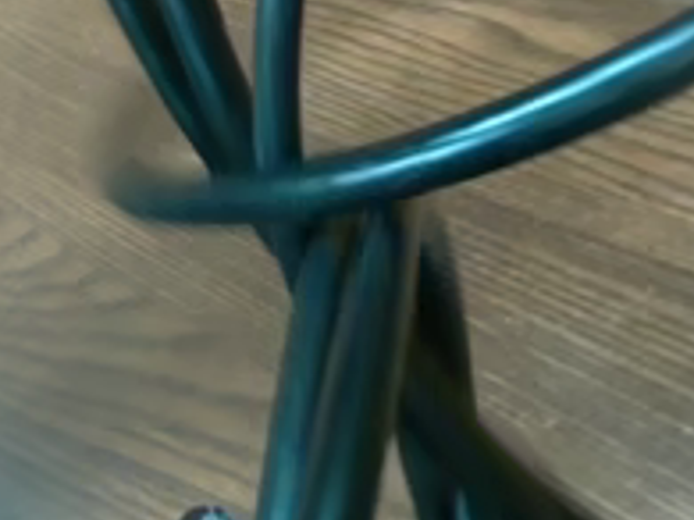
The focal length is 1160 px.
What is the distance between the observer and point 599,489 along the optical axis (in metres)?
0.342

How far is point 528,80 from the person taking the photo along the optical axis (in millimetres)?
422

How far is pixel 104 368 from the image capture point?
1.579ft

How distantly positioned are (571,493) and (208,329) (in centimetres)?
16.7

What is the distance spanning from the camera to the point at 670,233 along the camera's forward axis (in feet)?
1.195

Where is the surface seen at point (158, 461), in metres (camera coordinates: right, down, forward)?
(-0.072, 0.075, 0.442)

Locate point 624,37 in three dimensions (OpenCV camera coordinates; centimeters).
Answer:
(9.7, -7.9, 40.5)

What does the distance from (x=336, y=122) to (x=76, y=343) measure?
0.485ft

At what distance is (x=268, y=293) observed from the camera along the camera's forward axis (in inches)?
17.65

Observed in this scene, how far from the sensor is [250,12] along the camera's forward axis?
53.1 centimetres

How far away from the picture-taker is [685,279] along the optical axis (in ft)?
1.165

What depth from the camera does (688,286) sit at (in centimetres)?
35.4

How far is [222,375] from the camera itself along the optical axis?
1.453ft

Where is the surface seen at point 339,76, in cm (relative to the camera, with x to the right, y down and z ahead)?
(-0.3, -7.7, 47.7)
